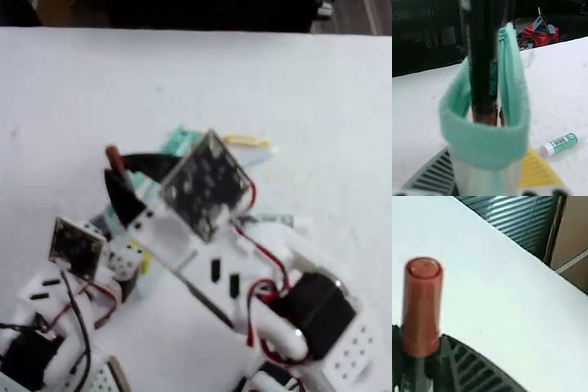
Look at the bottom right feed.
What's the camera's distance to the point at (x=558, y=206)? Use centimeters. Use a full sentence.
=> Seen from the camera, the point at (x=558, y=206) lies at a depth of 118.2 centimeters.
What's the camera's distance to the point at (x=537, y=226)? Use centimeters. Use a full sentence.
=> Seen from the camera, the point at (x=537, y=226) lies at a depth of 141.8 centimeters.
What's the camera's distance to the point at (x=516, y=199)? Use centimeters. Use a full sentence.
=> Seen from the camera, the point at (x=516, y=199) lies at a depth of 124.5 centimeters.
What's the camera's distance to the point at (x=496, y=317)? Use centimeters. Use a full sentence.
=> Seen from the camera, the point at (x=496, y=317) lies at a depth of 51.4 centimeters.
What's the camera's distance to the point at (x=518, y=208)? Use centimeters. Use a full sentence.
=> Seen from the camera, the point at (x=518, y=208) lies at a depth of 127.6 centimeters.
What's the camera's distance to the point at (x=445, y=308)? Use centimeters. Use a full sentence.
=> Seen from the camera, the point at (x=445, y=308) lies at a depth of 50.5 centimeters.
